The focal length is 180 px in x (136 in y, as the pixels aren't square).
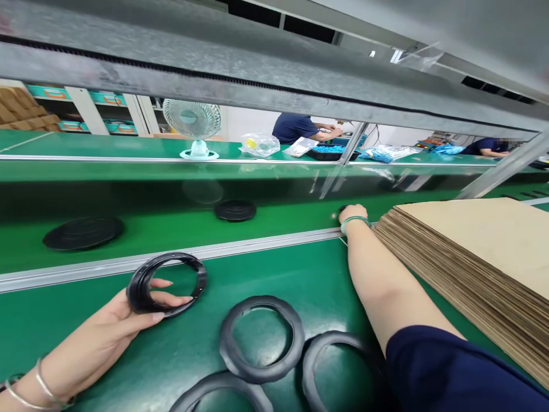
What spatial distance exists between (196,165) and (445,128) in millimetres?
970

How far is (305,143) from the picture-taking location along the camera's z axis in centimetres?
111.8

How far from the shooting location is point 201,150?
85.7 centimetres

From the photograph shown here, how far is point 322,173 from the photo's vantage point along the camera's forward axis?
191.1 centimetres

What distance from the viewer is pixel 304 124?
4.275 ft

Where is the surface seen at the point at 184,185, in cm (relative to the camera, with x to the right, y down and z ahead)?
(-50.1, -14.6, 99.3)

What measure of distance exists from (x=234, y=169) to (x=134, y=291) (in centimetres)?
91.8

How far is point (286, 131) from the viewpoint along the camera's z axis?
1.334 m

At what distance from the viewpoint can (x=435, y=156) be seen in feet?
7.237

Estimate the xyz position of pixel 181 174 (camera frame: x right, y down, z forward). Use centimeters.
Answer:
(-50.4, -22.9, 97.2)

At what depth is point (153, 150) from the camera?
195.2 cm

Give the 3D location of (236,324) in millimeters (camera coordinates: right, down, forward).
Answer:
(-58, 242, 274)

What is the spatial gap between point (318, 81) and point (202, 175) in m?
0.856

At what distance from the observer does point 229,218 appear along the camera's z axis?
48.9 cm

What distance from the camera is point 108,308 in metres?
0.226
